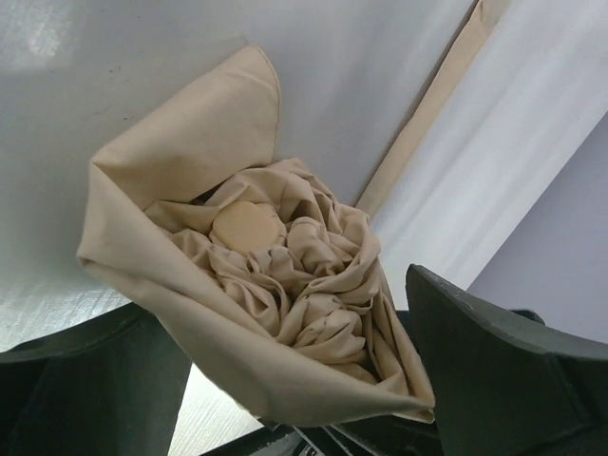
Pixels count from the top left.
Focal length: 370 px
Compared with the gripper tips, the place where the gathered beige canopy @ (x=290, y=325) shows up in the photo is lower.
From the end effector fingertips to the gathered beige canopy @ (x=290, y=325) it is 4.5 centimeters.
